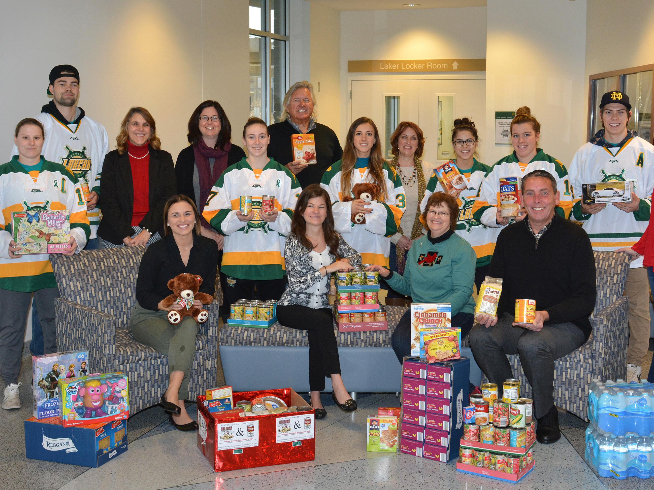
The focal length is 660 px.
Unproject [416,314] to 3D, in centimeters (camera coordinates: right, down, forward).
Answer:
(45, 35, 331)

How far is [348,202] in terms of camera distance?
4.33 metres

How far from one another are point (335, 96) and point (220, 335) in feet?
21.7

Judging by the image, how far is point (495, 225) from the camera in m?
4.35

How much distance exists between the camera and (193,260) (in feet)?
12.5

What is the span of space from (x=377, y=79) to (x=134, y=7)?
4594 mm

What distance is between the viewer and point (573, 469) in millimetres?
3005

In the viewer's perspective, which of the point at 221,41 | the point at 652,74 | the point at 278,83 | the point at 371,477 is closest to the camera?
the point at 371,477

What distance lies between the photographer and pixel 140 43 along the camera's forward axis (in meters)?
6.11

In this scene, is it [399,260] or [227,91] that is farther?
[227,91]

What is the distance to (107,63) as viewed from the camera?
5624 millimetres

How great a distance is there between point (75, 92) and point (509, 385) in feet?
10.8

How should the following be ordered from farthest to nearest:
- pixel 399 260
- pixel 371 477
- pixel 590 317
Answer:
1. pixel 399 260
2. pixel 590 317
3. pixel 371 477

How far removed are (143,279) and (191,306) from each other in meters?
0.33

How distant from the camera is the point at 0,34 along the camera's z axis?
453 cm

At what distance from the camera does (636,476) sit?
293cm

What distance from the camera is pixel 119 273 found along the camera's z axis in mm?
3958

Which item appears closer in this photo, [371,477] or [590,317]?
[371,477]

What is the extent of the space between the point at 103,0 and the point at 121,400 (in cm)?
370

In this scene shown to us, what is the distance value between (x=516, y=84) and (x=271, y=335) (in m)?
5.59

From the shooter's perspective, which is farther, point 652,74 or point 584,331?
point 652,74

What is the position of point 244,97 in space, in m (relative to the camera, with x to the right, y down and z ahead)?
(-0.98, -1.77, 7.98)

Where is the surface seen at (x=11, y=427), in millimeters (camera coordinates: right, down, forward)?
(-1693, 981, 3605)
